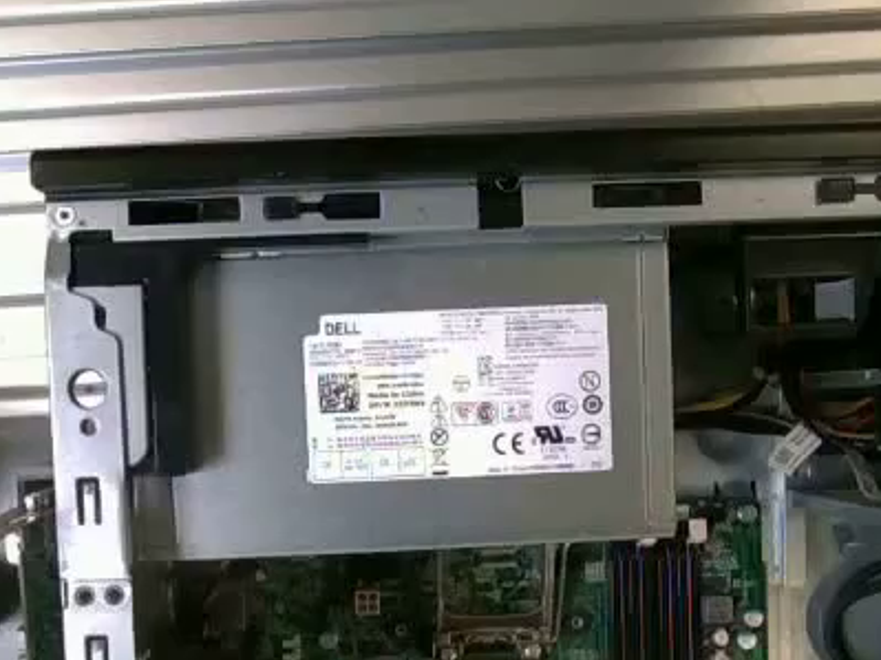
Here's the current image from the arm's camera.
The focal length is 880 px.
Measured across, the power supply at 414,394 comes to 77 mm.
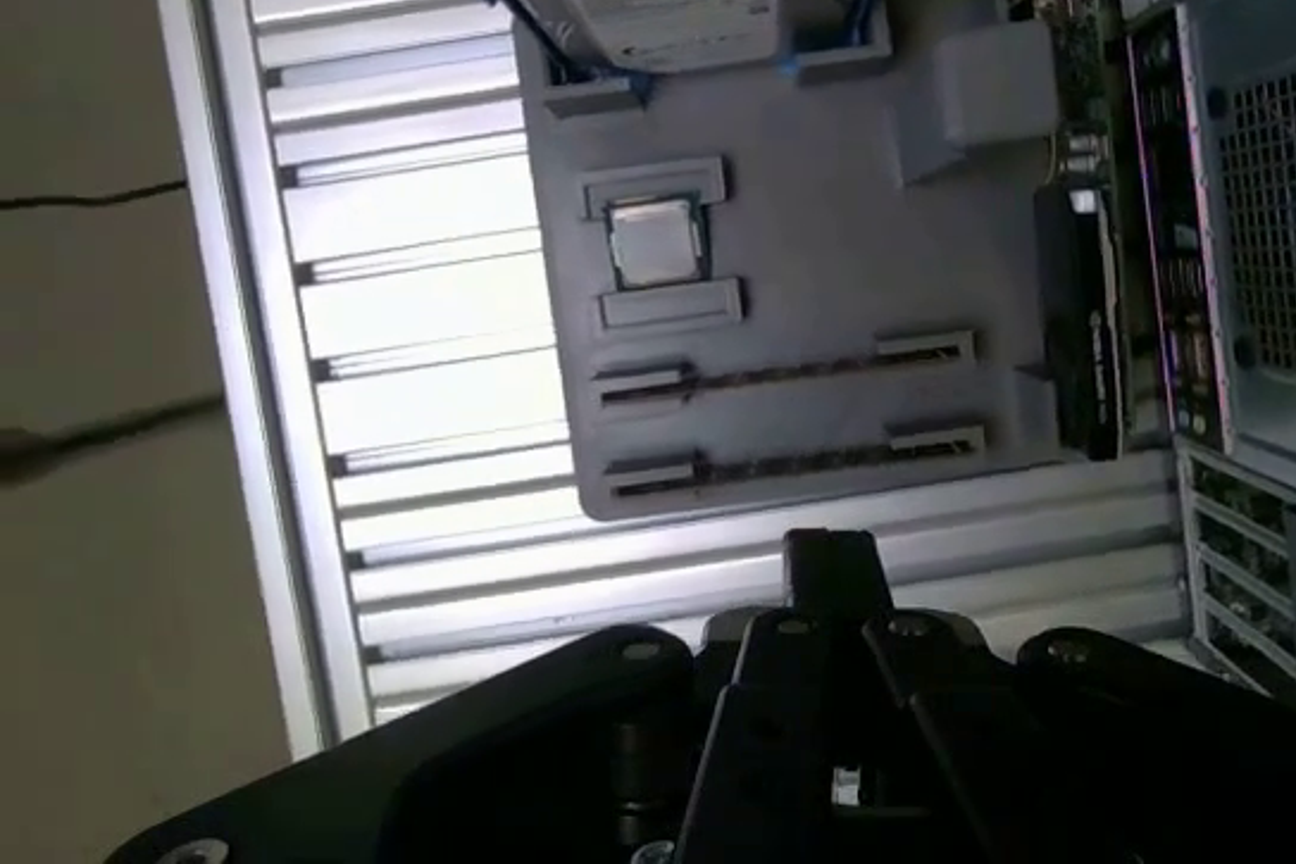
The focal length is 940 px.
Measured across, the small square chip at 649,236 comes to 35 mm.
